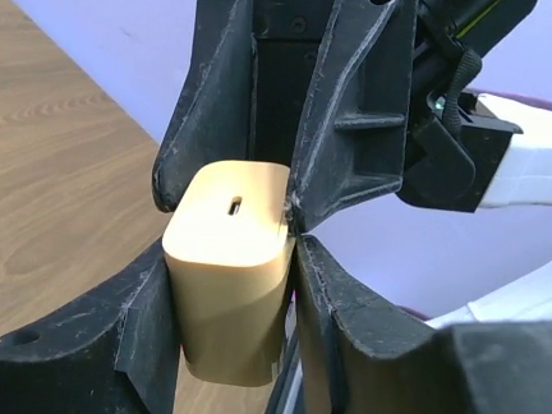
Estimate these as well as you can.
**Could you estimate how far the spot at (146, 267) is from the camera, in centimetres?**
11.2

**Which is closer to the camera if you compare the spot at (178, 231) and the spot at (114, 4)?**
spot at (178, 231)

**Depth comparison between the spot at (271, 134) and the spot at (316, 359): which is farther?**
spot at (271, 134)

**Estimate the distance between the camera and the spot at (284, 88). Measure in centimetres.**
18.7

